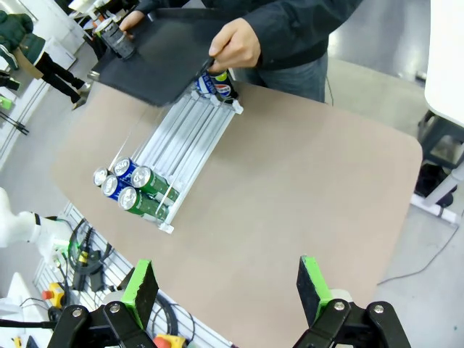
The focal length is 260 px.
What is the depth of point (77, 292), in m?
0.837
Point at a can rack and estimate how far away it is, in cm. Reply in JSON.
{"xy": [179, 146], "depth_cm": 71.4}
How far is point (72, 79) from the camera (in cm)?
254.6
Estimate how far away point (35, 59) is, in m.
1.956
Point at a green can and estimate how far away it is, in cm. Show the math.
Position in the image: (133, 201)
Edges: (138, 214), (148, 195)
Size in the image = √((148 − 138)² + (214 − 195)²) = 21 px
Real size ≈ 4.6 cm
Distance from the camera = focal length × real size ÷ size in the image = 260 × 4.6 ÷ 21 = 57.0 cm
